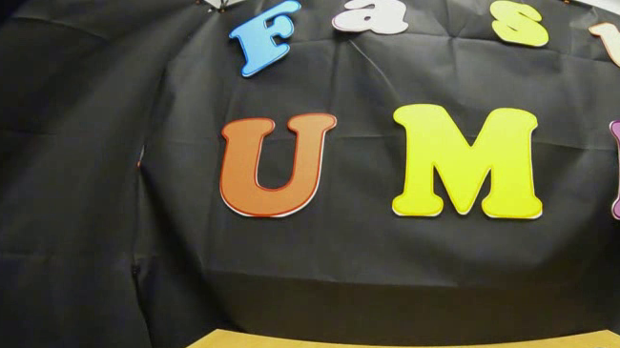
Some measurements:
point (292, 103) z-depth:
0.764 m
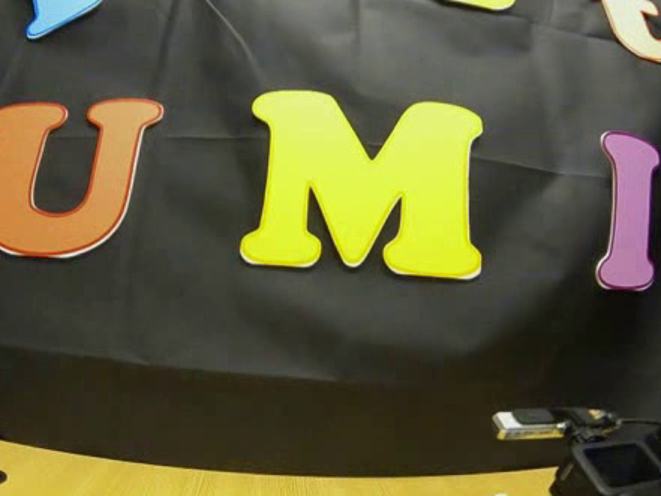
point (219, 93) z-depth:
0.681 m
